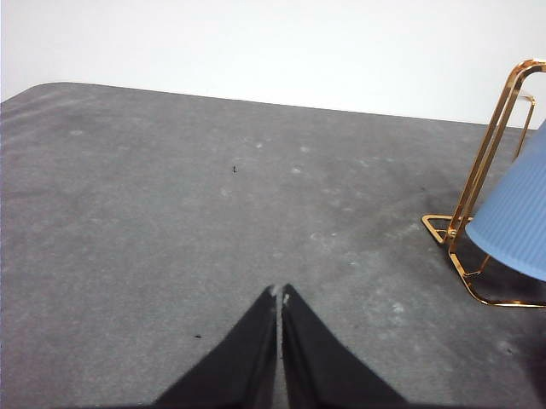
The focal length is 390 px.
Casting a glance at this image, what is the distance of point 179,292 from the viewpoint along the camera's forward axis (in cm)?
29.3

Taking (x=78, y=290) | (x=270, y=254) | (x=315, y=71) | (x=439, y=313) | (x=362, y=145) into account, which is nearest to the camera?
(x=78, y=290)

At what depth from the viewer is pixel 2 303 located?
26.7cm

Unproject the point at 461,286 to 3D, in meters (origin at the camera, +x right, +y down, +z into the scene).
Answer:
(0.156, 0.070, 0.334)

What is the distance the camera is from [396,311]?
0.985 ft

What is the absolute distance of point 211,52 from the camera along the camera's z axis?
0.676 metres

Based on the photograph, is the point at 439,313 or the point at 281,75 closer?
the point at 439,313

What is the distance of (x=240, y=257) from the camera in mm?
335

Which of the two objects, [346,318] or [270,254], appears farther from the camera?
[270,254]

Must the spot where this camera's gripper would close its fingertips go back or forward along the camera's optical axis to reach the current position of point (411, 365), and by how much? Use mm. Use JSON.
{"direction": "forward", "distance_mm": 137}

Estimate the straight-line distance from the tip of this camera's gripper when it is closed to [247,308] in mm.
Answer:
172

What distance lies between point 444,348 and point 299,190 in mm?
230

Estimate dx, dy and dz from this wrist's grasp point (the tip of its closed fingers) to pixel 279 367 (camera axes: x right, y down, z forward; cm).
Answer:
(-0.1, 7.4, 12.5)

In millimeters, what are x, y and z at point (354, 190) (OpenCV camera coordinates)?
(90, -18, 464)

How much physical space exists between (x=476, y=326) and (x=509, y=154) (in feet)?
1.427

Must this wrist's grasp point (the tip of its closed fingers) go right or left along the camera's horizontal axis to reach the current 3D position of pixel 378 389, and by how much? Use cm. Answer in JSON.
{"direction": "right", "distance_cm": 1.7}

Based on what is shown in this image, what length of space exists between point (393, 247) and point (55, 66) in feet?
2.156

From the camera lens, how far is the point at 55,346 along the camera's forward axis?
0.243 meters

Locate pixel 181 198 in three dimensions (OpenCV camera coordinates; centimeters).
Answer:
(-10.3, -0.7, 40.7)

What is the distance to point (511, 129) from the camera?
747 millimetres

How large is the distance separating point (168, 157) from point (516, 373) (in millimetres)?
414

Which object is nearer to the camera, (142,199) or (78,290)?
(78,290)

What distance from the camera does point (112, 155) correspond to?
0.473 meters

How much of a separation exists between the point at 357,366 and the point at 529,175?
26.4 cm

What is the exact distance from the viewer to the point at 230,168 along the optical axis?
0.480 m

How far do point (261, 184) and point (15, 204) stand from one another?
244mm

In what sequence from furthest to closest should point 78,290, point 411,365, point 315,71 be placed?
point 315,71, point 78,290, point 411,365
